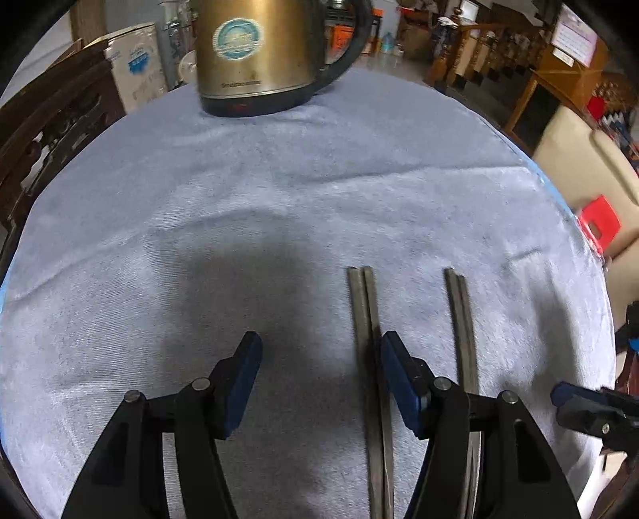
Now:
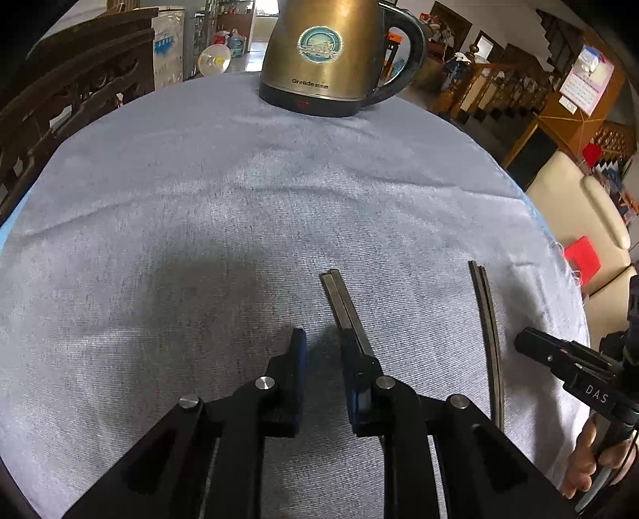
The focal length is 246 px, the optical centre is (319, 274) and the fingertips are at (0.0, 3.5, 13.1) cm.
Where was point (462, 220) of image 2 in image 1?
[438, 211]
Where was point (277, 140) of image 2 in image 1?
[208, 159]
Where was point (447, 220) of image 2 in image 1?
[416, 215]
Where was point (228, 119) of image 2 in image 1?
[167, 146]
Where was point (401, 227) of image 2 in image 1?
[343, 241]
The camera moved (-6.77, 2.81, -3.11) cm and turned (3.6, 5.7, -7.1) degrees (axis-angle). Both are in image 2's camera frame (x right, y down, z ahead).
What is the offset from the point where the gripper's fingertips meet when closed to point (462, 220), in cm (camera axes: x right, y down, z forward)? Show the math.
Same point in image 1: (438, 211)
Lens distortion: too large to triangulate
Estimated depth ≈ 22.4 cm
Right of the camera ≈ 15.2 cm
Down from the camera ≈ -5.7 cm
From the fingertips = (right, down, depth) - fingertips = (15.2, -5.7, 22.4) - (0.0, 3.5, 13.1) = (15.2, -9.2, 9.3) cm
Would closing now pinch that exact spot? no
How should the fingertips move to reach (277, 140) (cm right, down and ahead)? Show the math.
Same point in image 1: (208, 159)
Lens distortion: too large to triangulate
Estimated depth ≈ 21.8 cm
Right of the camera ≈ -4.1 cm
Down from the camera ≈ -13.4 cm
From the fingertips = (right, down, depth) - fingertips = (-4.1, -13.4, 21.8) - (0.0, 3.5, 13.1) = (-4.1, -16.9, 8.7) cm
Would closing now pinch that exact spot? no
